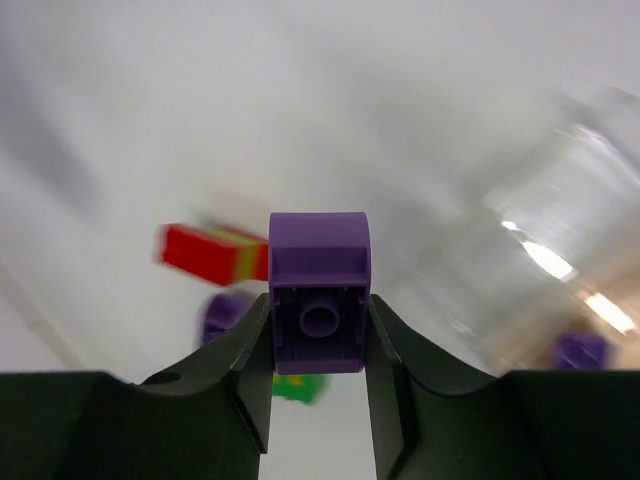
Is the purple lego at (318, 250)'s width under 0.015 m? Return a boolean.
false
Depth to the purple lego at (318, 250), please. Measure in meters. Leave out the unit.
0.126
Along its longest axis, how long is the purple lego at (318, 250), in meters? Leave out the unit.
0.057
